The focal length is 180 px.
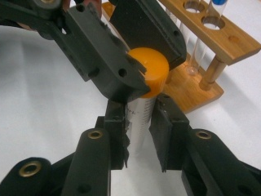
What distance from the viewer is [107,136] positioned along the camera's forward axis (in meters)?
0.07

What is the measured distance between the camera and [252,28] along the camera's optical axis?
0.31m

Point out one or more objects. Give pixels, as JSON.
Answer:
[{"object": "clear plastic tube", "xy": [139, 117]}]

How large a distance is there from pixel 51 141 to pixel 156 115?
149 mm

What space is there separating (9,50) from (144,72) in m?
0.28

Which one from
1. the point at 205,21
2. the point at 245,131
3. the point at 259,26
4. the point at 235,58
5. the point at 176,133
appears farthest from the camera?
the point at 259,26

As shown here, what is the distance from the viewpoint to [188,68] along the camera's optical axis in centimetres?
23.3

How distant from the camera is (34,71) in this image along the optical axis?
246mm

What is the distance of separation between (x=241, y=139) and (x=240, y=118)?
0.03m

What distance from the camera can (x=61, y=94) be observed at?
227mm

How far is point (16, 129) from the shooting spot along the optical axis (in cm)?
19.9

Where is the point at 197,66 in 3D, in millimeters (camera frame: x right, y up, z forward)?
(83, 39, 223)

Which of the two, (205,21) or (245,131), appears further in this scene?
(245,131)

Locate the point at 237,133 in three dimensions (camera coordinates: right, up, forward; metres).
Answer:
(0.122, -0.040, 0.208)

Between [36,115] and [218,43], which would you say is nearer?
[218,43]

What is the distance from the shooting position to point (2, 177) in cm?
17.2

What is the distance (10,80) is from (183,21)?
23.3cm

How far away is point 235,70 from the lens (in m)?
0.26
